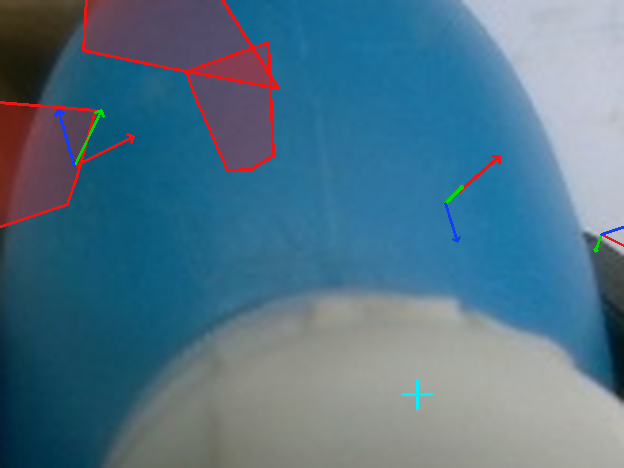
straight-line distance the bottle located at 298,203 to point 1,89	154mm
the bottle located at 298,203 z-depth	81mm
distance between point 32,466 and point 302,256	35mm
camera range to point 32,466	81mm
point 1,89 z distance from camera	208mm
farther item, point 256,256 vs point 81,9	point 81,9
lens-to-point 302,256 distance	78mm
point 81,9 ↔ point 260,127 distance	112mm
